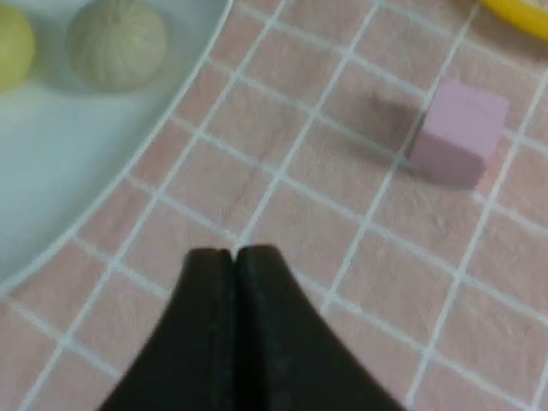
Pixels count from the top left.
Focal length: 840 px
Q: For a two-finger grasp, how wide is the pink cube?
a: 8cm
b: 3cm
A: b: 3cm
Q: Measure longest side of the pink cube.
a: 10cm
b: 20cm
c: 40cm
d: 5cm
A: d: 5cm
